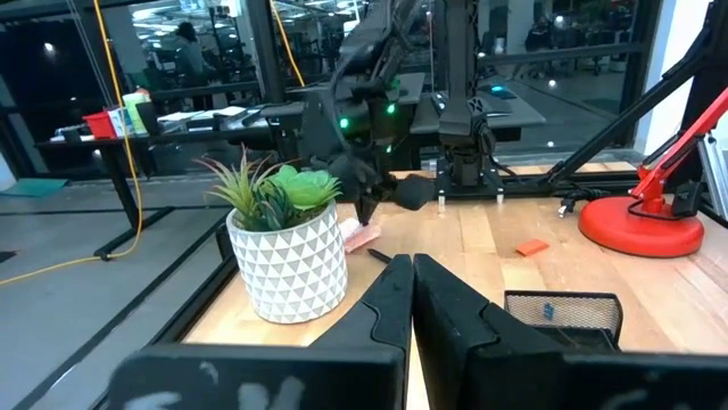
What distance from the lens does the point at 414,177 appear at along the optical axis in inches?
20.06

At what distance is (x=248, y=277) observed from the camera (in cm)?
42.0

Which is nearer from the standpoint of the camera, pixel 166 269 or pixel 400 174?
pixel 400 174

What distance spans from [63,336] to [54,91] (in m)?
2.88

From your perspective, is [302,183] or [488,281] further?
[488,281]

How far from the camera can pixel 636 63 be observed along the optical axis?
3119mm

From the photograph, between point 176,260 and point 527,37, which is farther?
point 527,37

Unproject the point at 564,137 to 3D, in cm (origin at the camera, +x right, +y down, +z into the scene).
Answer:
(182.5, -66.1, 338.3)

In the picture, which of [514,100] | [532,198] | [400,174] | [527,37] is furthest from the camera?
[527,37]

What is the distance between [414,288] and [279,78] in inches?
43.55

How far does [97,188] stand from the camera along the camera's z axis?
11.930 ft

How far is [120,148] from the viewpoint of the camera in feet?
8.06

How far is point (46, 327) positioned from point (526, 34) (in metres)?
3.82

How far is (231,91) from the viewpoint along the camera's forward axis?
3.39m

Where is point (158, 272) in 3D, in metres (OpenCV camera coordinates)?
(-1.197, 0.367, 2.100)

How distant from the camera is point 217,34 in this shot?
323.9 cm

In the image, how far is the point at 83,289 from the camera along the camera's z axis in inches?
79.58

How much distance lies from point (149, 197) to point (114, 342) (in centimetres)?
190.7

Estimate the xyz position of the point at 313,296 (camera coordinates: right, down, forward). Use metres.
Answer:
(-0.063, 0.102, 0.429)

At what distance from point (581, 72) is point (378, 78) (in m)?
3.48

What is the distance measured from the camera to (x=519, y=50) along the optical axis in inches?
125.28

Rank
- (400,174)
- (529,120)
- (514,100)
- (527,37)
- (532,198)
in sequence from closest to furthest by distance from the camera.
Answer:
(532,198) → (400,174) → (529,120) → (514,100) → (527,37)

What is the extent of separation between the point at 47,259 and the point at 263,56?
7.790 ft
